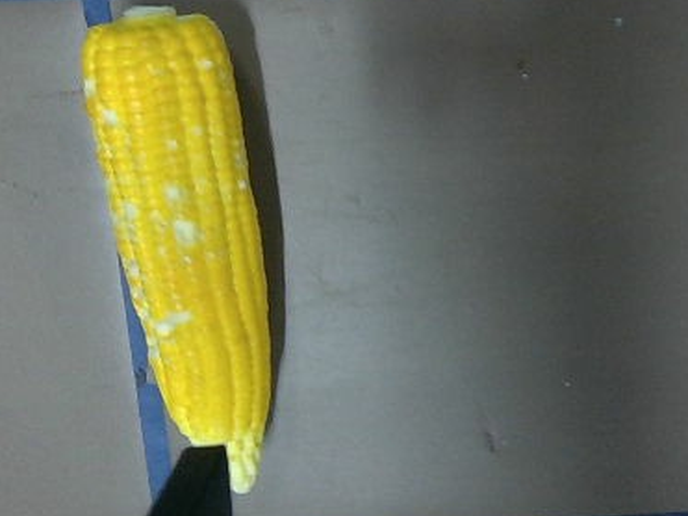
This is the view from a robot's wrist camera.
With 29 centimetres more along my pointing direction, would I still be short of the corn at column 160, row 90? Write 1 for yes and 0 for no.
0
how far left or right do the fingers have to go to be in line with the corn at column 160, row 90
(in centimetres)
9.5 to the left
